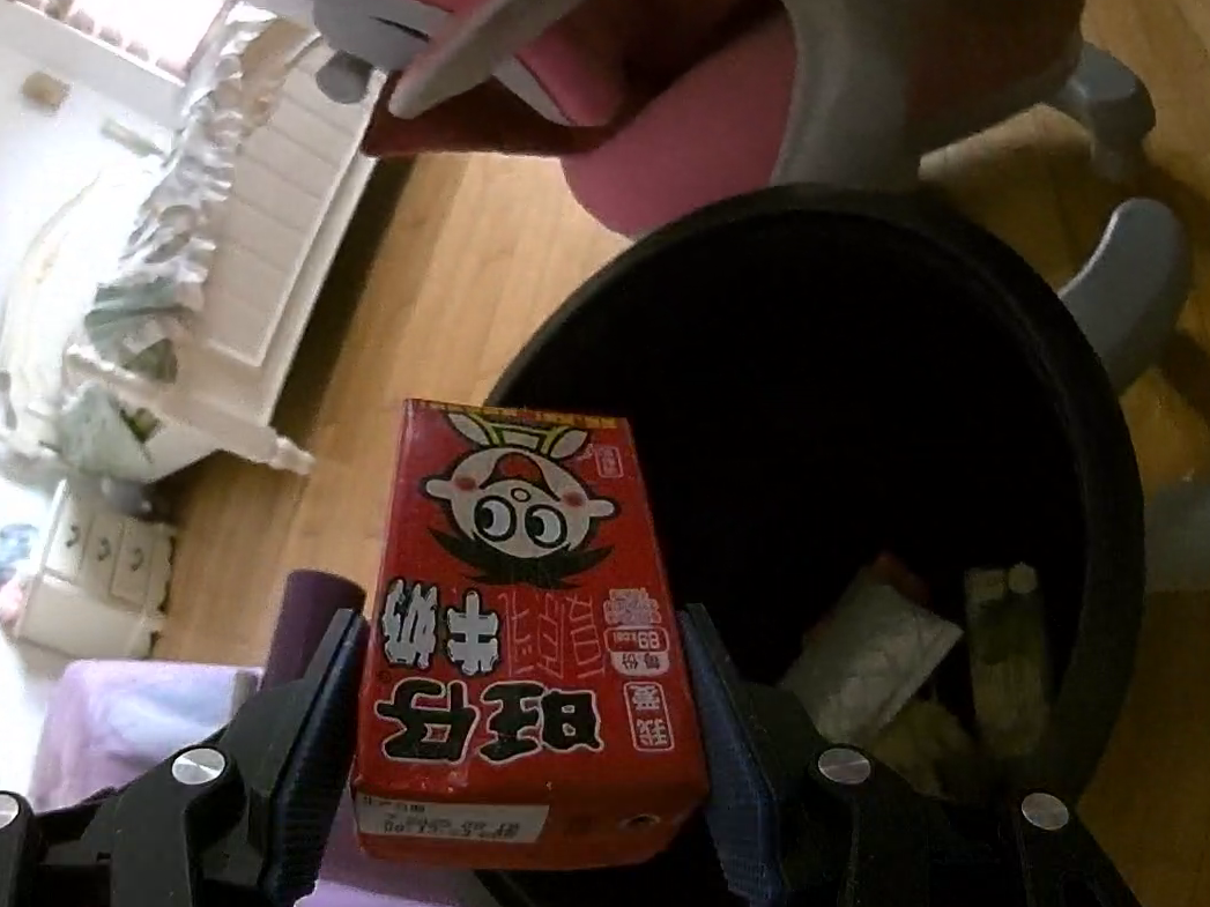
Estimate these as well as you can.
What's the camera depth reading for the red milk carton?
about 0.098 m
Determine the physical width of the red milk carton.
about 0.049 m
